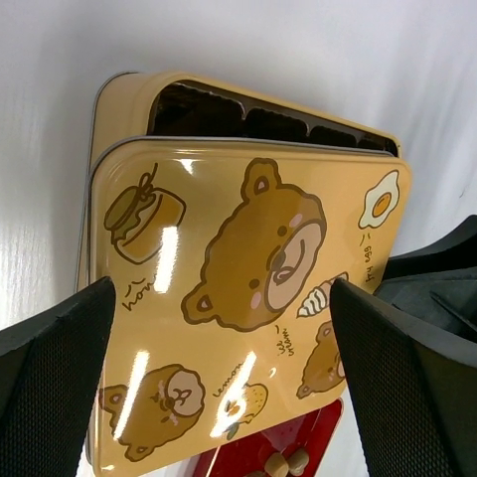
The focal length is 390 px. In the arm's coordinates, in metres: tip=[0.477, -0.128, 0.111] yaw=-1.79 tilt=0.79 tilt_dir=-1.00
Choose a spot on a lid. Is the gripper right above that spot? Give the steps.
Lid: at (224, 238)
Going straight down, the gripper lands at: (186, 265)
Gap right in the image ≈ 0.017 m
Gap up in the image ≈ 0.009 m
Image right, in the arm's axes = (cos(yaw), sin(yaw)) = (cos(-1.79), sin(-1.79)) = (-0.217, -0.976)
Image up, in the arm's axes = (-sin(yaw), cos(yaw)) = (0.976, -0.217)
Move = gap right × image right + gap up × image up = 0.017 × (-0.217, -0.976) + 0.009 × (0.976, -0.217) = (0.005, -0.019) m
Target = tip + move = (0.477, -0.128) + (0.005, -0.019) = (0.482, -0.147) m
Distance to move = √(0.005² + (-0.019)²) = 0.01965 m
Lined up (within 0.02 m)? 0.01965 < 0.02, so yes
